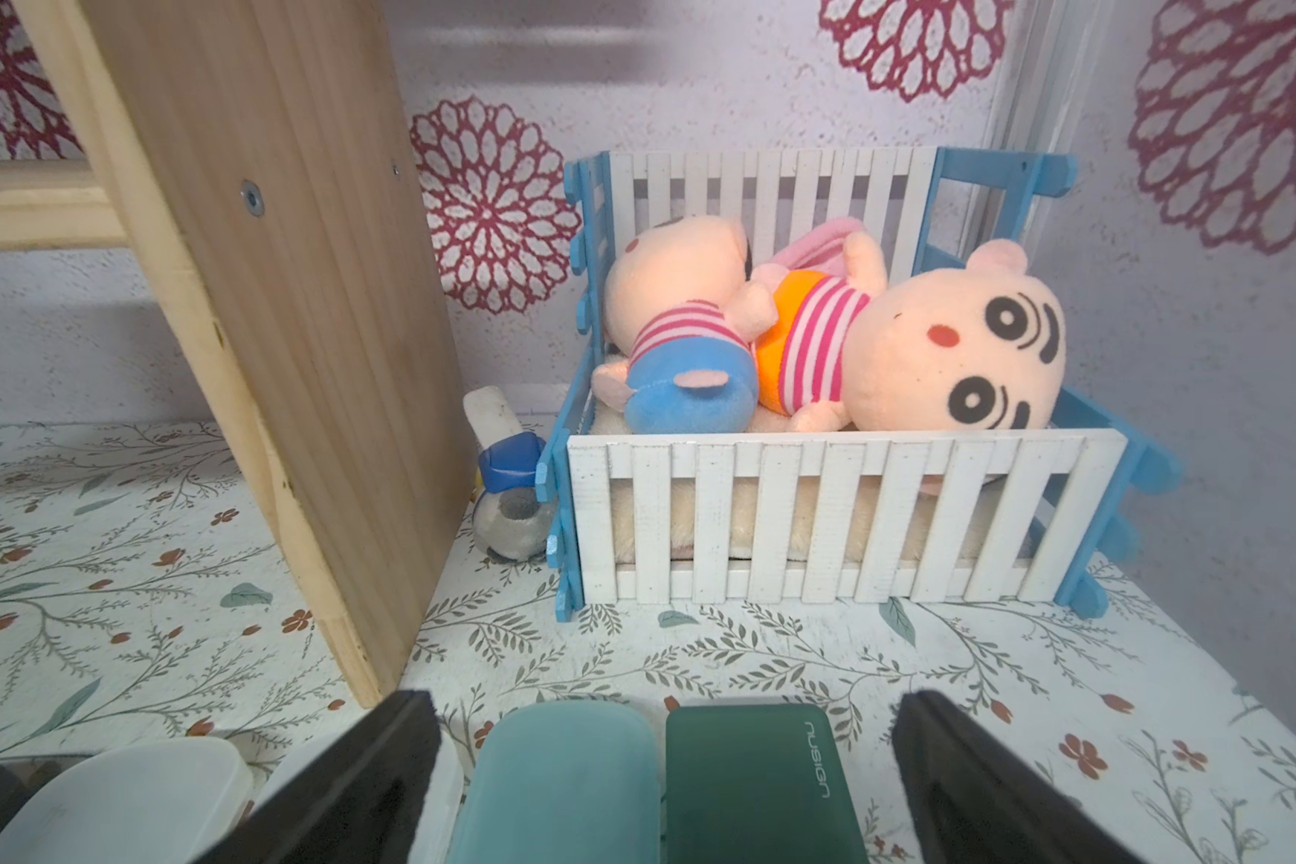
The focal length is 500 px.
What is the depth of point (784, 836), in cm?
17.4
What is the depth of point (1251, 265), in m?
0.272
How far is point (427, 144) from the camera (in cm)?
43.0
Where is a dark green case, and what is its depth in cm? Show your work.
Pixel: (763, 825)
Endpoints: (666, 798), (850, 798)
Apparent size = 850 - 666 = 184 px
True size ≈ 6.7 cm
Depth = focal length * true size / apparent size = 500 * 6.7 / 184 = 18.2 cm
